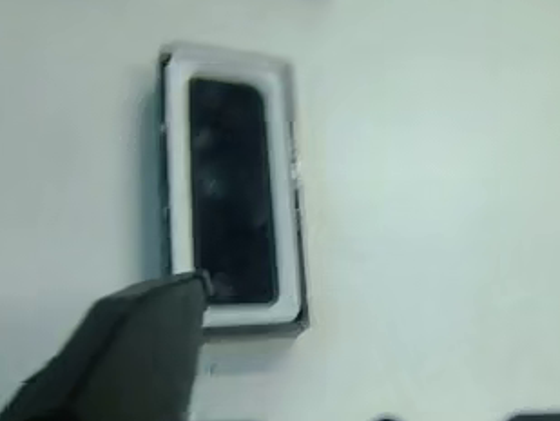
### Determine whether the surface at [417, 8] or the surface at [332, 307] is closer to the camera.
The surface at [332, 307]

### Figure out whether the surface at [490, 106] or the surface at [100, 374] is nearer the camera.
The surface at [100, 374]

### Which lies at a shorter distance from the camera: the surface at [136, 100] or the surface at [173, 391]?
The surface at [173, 391]

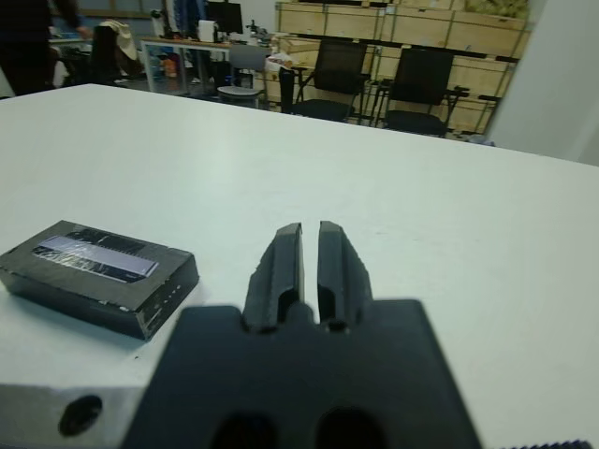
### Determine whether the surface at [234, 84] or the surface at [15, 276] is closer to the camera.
The surface at [15, 276]

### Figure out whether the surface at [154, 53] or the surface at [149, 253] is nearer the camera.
The surface at [149, 253]

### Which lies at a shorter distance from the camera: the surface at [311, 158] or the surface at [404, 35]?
The surface at [311, 158]

